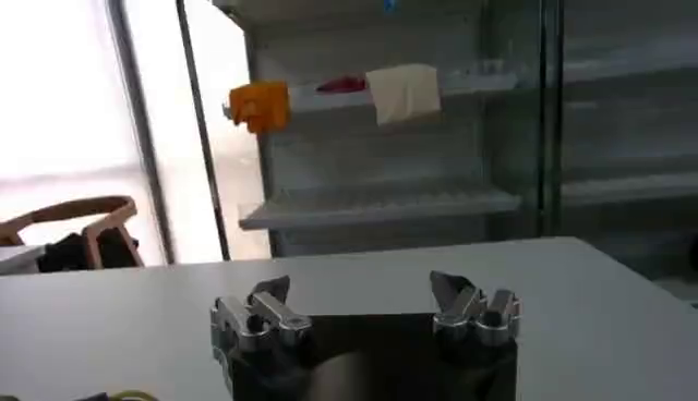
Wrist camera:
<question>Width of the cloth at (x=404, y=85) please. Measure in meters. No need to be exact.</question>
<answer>Close to 0.19 m.</answer>
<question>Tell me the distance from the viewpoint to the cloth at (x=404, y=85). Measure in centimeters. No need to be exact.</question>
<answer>It's roughly 107 cm from the lens.</answer>
